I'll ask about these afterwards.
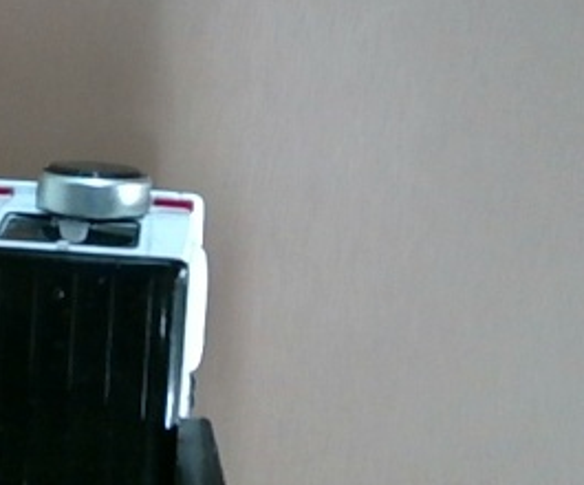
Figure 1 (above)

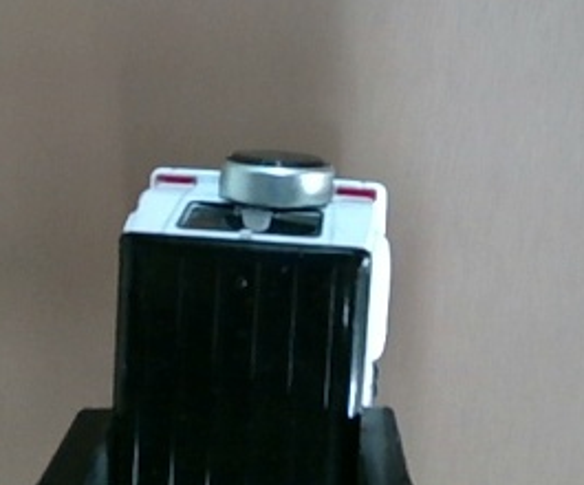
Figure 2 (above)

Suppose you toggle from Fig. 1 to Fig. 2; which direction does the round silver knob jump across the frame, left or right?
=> Right.
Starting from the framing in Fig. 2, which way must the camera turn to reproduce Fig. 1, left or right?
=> Right.
